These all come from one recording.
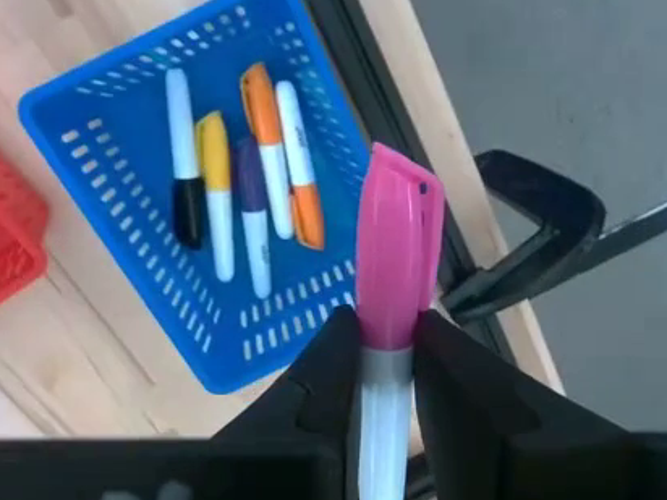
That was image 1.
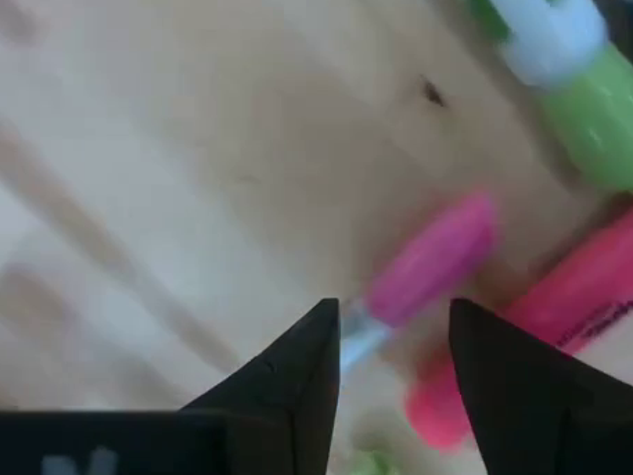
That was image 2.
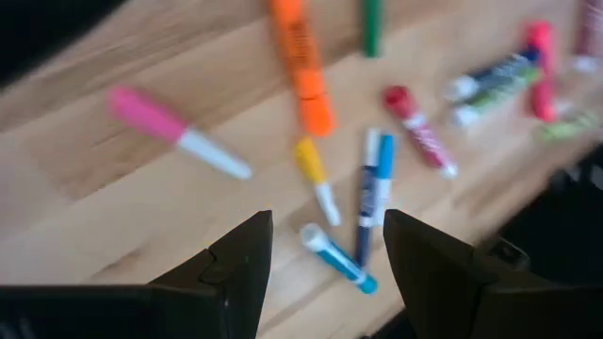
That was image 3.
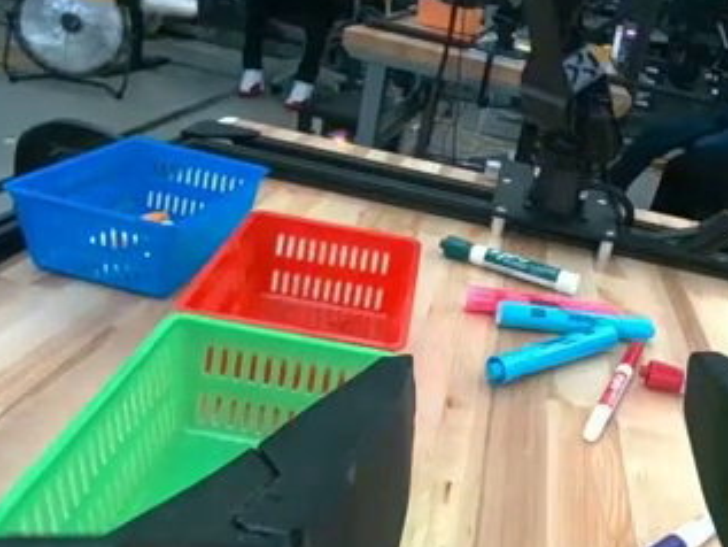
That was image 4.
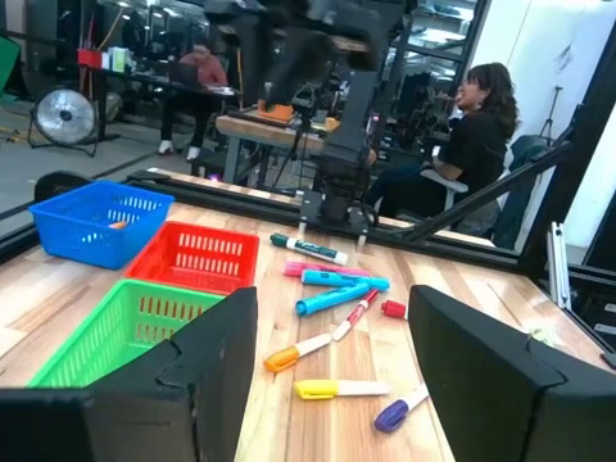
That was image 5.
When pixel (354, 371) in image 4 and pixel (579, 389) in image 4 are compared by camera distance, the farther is pixel (579, 389) in image 4.
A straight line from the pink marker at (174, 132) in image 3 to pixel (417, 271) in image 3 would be 14 cm long.
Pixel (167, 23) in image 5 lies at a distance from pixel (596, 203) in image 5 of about 382 cm.
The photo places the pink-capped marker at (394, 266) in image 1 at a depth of 10 cm.
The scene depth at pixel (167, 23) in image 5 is 372 cm.
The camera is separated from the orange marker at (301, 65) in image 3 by 18 cm.
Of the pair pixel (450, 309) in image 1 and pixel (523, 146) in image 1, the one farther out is pixel (523, 146) in image 1.
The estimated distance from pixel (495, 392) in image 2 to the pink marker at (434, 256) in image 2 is 4 cm.
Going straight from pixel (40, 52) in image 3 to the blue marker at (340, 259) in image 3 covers 23 cm.
